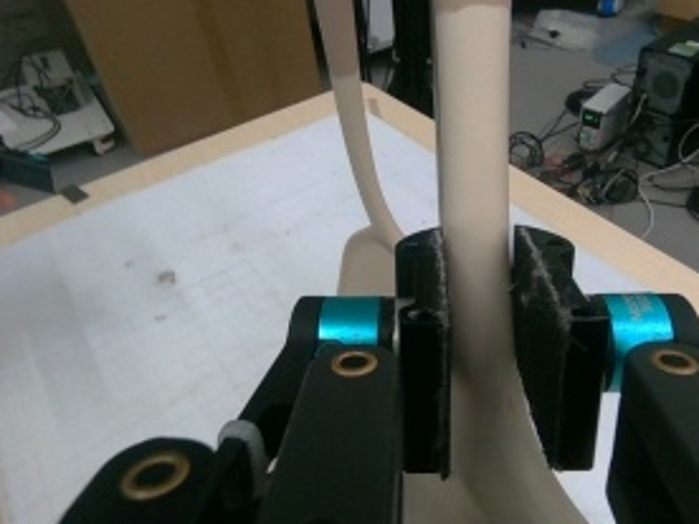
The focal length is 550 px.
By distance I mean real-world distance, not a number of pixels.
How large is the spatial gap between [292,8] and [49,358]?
1795 mm

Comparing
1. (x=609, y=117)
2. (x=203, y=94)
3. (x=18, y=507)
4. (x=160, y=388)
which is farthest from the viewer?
(x=203, y=94)

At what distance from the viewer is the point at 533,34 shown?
2463 millimetres

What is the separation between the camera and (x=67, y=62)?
7.327 ft

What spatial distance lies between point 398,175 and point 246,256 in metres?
0.201

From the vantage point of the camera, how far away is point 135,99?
6.443 ft

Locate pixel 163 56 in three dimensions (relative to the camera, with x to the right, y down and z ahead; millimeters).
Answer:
(-610, -685, 1916)

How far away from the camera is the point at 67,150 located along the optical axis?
84.29 inches

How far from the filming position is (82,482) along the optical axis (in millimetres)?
422

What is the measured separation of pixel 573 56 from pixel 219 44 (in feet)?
4.729

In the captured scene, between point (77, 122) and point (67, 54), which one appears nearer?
point (77, 122)

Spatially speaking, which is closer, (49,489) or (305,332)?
(305,332)

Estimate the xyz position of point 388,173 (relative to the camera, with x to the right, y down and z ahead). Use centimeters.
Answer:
(4.9, -10.6, 65.6)

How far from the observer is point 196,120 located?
6.829 feet

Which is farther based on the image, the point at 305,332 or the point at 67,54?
the point at 67,54

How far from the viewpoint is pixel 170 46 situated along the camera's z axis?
190.8cm

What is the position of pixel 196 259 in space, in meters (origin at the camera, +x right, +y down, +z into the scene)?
(-0.154, -0.003, 0.589)

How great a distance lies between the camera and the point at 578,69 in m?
2.166

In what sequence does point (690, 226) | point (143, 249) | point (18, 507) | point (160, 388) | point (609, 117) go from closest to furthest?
point (18, 507)
point (160, 388)
point (143, 249)
point (690, 226)
point (609, 117)

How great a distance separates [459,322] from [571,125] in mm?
1959

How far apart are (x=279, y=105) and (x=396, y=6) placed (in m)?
0.824

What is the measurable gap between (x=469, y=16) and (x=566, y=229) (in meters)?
0.502

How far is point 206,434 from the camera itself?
0.433 metres
